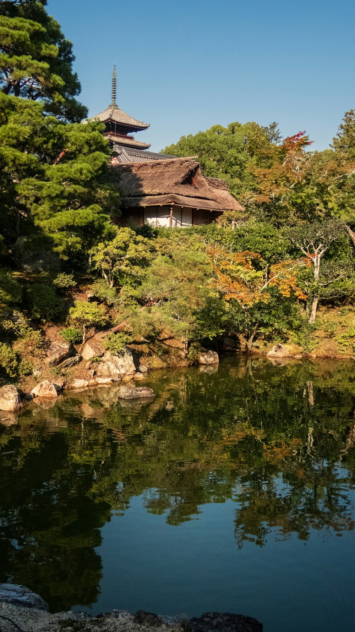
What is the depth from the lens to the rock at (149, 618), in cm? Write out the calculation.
Edges: (134, 615), (162, 622)
Real span parallel to the image plane ≈ 33.1 cm
Span in pixels = √((162 − 134)² + (622 − 615)²) = 29 px
Focal length ≈ 500 px
Depth = focal length × real span ÷ span in pixels = 500 × 33.1 ÷ 29 = 570.7 cm
